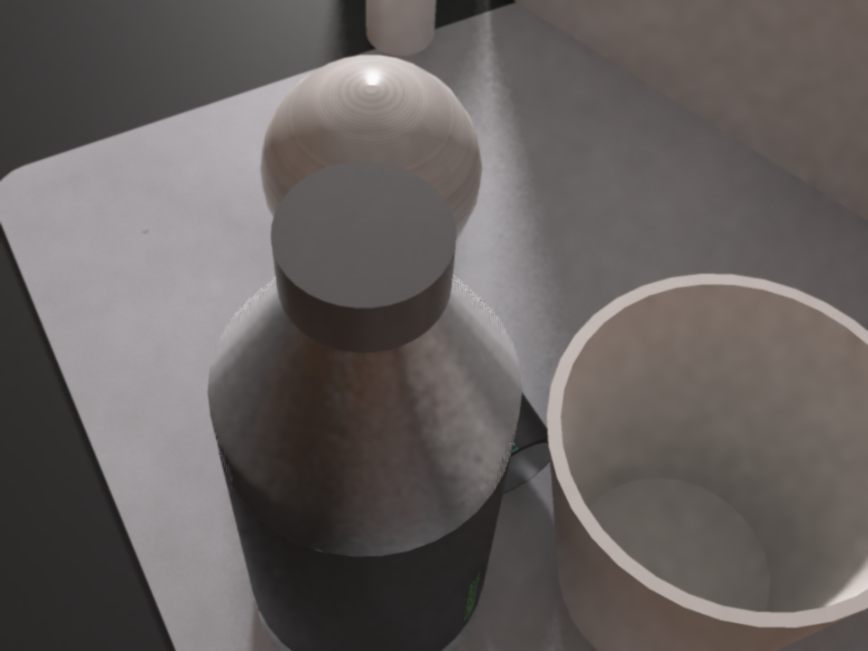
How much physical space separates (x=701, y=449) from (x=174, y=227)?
0.181 meters

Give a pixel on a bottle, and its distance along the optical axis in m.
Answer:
(365, 419), 0.199 m

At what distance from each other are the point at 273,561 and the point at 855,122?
0.241 metres

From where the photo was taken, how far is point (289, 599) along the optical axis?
253 millimetres

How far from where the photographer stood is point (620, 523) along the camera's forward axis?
0.321 metres

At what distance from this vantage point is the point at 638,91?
42.1cm

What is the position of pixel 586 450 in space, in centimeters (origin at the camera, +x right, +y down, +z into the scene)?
(3.9, 3.2, 29.8)

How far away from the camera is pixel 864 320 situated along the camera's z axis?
1.208 ft

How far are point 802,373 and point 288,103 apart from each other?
0.525ft

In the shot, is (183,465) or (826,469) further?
(183,465)

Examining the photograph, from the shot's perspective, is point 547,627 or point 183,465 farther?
point 183,465

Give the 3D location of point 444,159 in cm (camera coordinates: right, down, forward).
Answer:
(0.3, -4.7, 32.6)

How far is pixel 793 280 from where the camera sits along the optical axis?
0.376 metres

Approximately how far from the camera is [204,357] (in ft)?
1.149

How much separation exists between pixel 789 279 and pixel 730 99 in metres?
0.069

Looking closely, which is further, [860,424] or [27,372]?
[27,372]

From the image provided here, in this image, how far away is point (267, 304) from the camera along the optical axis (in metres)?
0.208

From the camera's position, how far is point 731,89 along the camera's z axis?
397mm
